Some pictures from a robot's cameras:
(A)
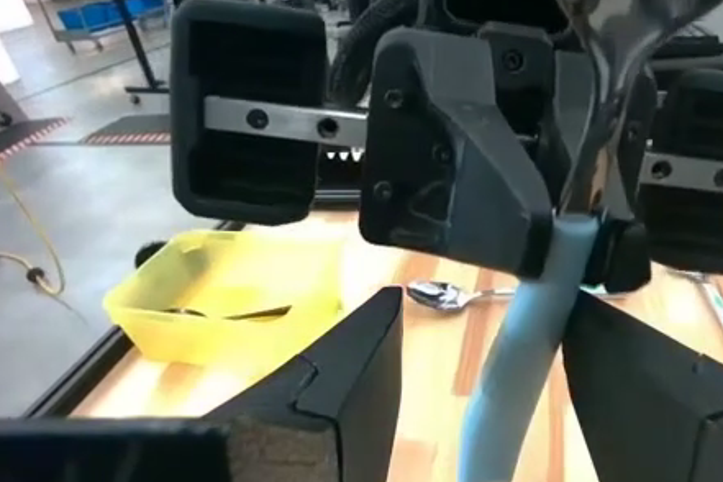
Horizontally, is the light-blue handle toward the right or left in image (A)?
Right.
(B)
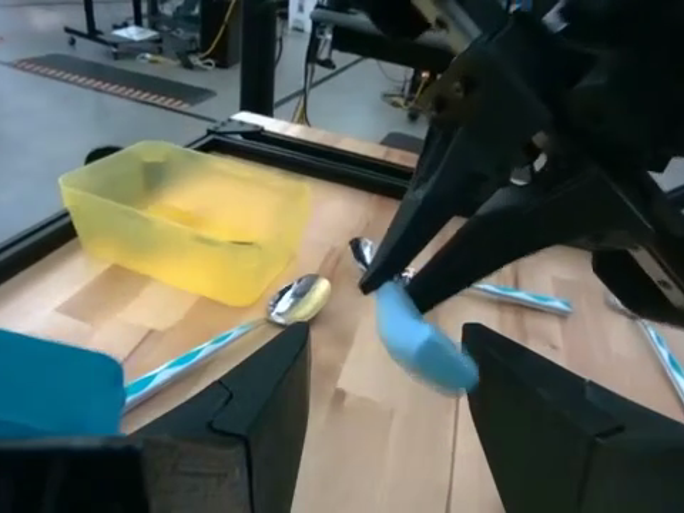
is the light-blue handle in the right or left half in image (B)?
Left.
